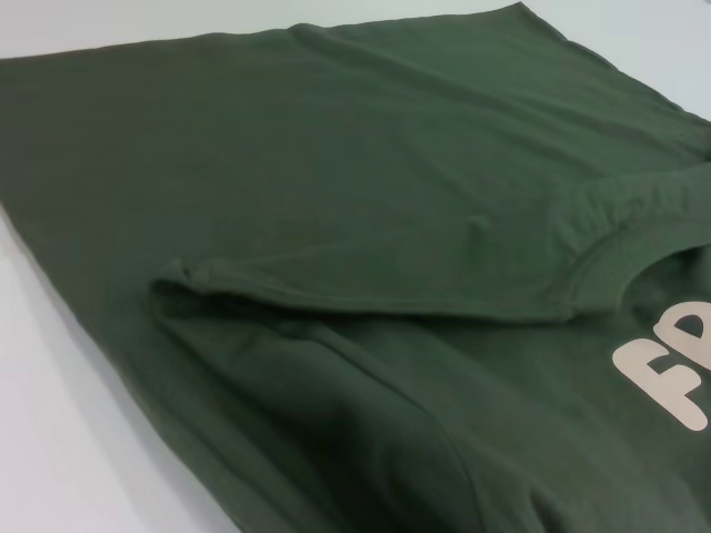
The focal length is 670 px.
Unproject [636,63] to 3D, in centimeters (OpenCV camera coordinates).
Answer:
(26.0, -18.7, 61.7)

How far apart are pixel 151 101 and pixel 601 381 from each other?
28.8 cm

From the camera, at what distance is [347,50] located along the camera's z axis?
1.662 feet

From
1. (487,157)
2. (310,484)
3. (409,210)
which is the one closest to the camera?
(310,484)

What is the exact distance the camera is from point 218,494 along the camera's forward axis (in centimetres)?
22.0

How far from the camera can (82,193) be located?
1.061ft

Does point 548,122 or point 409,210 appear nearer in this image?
point 409,210

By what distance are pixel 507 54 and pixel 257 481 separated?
0.452 m

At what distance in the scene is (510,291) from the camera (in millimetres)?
330

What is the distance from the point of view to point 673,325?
33.4 centimetres

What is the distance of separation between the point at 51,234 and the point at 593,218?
0.951ft

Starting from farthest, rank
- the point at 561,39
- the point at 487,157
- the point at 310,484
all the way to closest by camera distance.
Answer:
the point at 561,39, the point at 487,157, the point at 310,484

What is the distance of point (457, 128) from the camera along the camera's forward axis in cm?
45.0

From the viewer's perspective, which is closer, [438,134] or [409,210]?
[409,210]

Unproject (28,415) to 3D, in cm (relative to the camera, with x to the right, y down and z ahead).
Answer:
(-10.8, 4.9, 23.0)

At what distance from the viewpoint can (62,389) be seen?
24.0 centimetres

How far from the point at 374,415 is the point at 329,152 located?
0.658 feet

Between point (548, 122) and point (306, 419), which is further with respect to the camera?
point (548, 122)

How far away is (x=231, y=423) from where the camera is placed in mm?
241

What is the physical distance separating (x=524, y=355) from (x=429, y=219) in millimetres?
98

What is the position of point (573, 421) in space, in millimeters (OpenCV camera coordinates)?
(90, 61, 273)

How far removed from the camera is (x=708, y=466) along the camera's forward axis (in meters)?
0.271

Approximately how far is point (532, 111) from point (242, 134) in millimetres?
221
